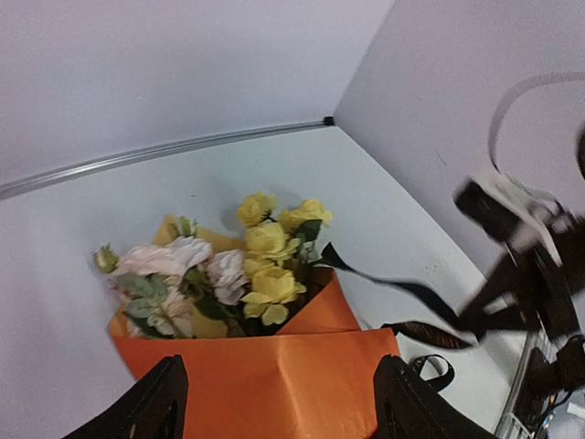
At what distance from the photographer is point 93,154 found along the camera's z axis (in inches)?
17.08

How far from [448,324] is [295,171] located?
1.339 ft

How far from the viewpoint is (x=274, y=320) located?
0.986ft

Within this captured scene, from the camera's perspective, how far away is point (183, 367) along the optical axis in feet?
0.309

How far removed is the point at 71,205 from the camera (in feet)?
1.184

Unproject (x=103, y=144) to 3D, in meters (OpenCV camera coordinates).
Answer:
(-0.292, -0.111, 0.436)

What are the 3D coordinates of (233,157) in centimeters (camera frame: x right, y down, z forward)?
(-9.2, -10.1, 54.8)

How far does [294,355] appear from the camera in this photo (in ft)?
0.814

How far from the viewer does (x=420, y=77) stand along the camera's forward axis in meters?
0.613

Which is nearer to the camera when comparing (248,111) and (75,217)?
(75,217)

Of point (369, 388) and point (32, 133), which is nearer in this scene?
point (369, 388)

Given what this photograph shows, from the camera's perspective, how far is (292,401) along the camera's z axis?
0.750 ft

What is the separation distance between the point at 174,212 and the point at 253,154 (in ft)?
0.700

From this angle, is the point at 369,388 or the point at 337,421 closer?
the point at 337,421

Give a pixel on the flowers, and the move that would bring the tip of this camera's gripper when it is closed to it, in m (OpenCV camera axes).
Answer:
[238, 274], offset (-0.052, 0.016, 0.245)

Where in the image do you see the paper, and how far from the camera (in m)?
[274,384], 0.233 m

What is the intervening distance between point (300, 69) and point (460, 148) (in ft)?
1.270

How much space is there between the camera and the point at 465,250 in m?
0.643

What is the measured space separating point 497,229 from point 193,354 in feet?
0.877
